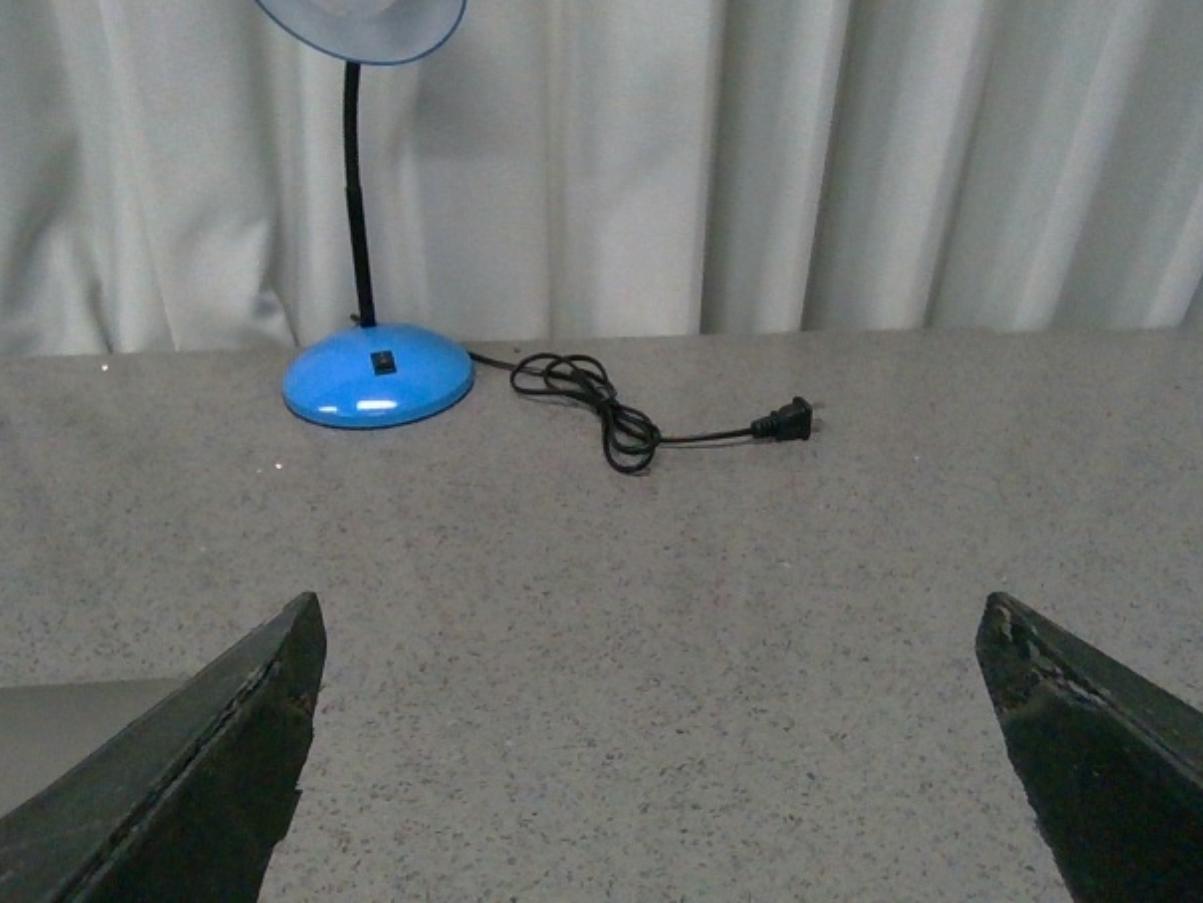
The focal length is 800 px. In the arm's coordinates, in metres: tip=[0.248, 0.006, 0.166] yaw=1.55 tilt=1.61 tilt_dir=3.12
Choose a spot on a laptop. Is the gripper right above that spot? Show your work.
Laptop: at (12, 746)
Spot straight below the gripper: below the picture
Gap right in the picture ≈ -0.234 m
Gap up in the picture ≈ 0.138 m
Picture right, in the arm's axes = (cos(yaw), sin(yaw)) = (cos(1.55), sin(1.55)) = (0.021, 1.000)
Picture up, in the arm's axes = (-sin(yaw), cos(yaw)) = (-1.000, 0.021)
Move = gap right * picture right + gap up * picture up = -0.234 * (0.021, 1.000) + 0.138 * (-1.000, 0.021) = (-0.143, -0.231) m
New position = tip + move = (0.248, 0.006) + (-0.143, -0.231) = (0.105, -0.225) m
Distance to move = sqrt((-0.143)^2 + (-0.231)^2) = 0.272 m
Lined up (within 0.02 m)? 0.272 >= 0.02, so no
